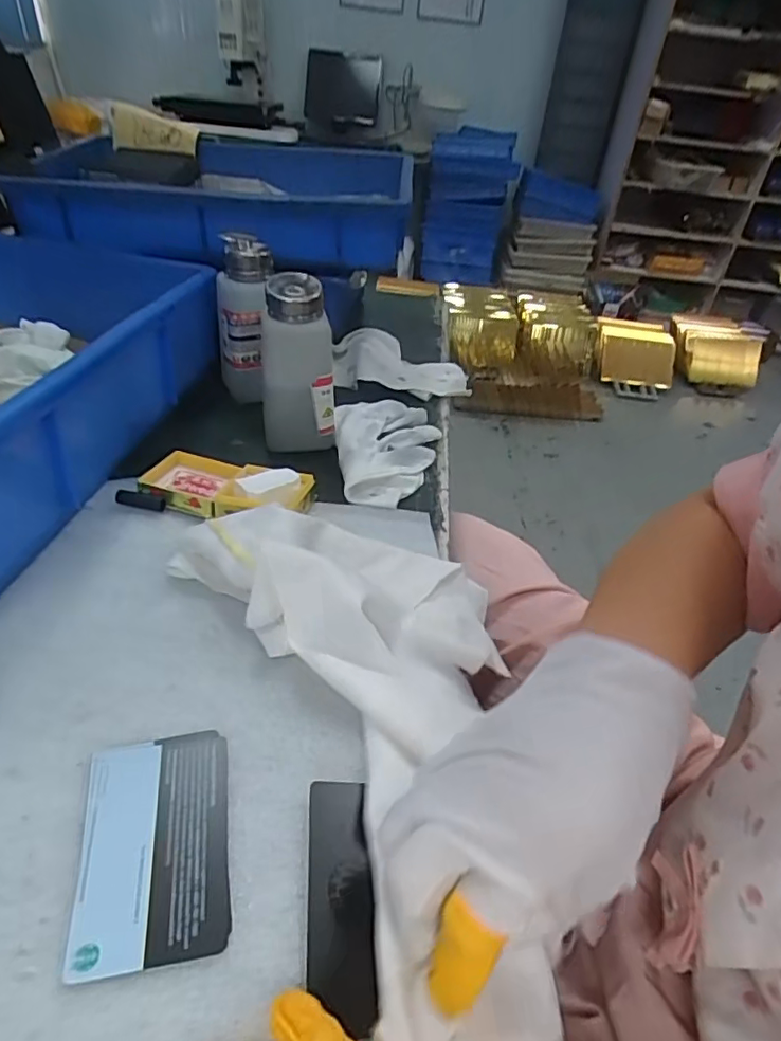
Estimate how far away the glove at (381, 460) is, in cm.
48.8
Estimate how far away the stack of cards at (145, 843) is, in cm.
24.0
